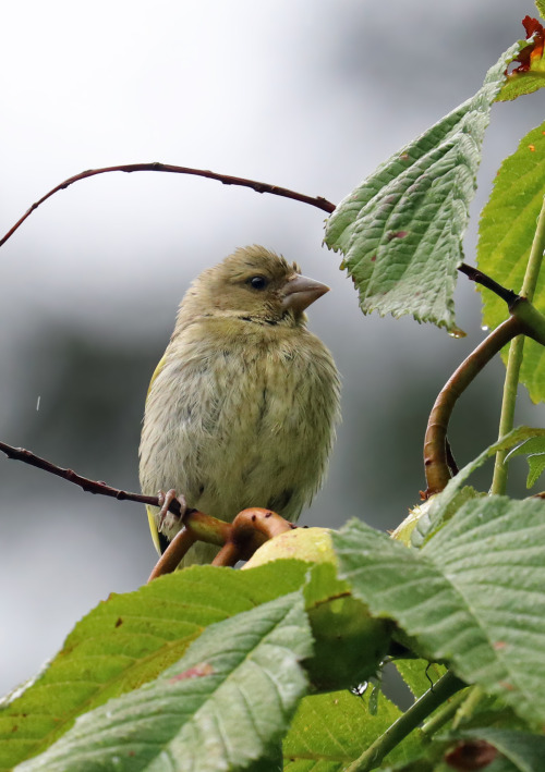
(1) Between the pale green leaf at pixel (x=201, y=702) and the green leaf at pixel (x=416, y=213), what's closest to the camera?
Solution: Going with the pale green leaf.
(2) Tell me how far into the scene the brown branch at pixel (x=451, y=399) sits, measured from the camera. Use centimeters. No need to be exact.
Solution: Close to 56 cm.
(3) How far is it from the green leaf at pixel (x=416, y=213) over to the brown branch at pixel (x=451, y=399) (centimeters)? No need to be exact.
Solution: About 7 cm apart.
